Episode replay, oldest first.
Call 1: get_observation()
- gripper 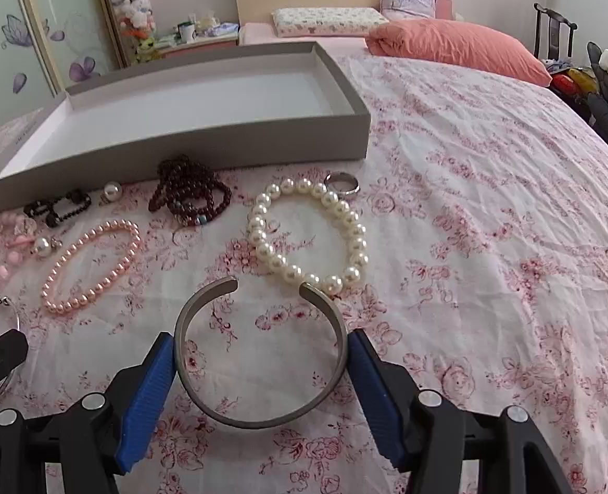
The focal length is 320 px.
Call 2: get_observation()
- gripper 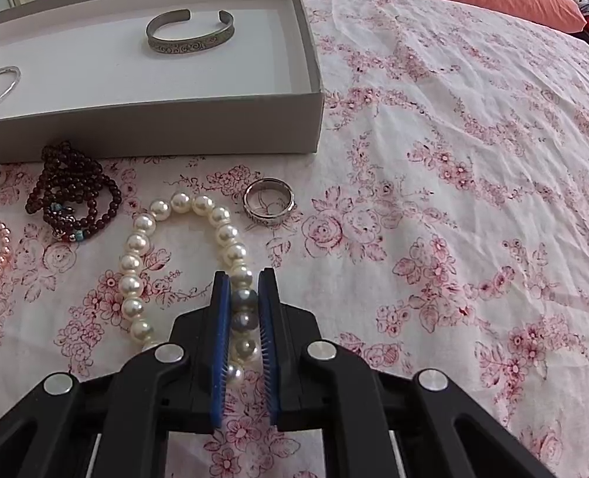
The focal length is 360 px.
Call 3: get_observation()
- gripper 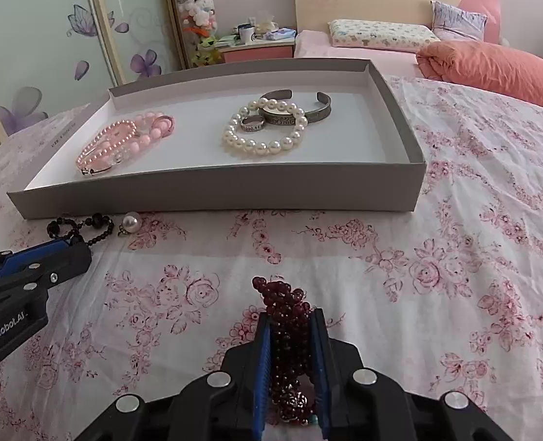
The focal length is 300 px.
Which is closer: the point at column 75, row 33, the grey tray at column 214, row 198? the grey tray at column 214, row 198
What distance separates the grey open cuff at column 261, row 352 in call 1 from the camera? about 5in
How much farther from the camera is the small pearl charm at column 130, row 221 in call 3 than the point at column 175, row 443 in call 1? 3in
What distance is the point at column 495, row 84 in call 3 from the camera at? about 30in
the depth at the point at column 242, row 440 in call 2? about 4in
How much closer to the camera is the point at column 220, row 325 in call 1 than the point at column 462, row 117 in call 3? 4in
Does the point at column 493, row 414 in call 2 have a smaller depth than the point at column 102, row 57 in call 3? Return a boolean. true
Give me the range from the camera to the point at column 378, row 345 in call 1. about 5in
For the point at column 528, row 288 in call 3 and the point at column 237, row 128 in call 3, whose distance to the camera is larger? the point at column 237, row 128 in call 3
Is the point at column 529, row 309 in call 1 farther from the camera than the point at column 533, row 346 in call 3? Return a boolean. true
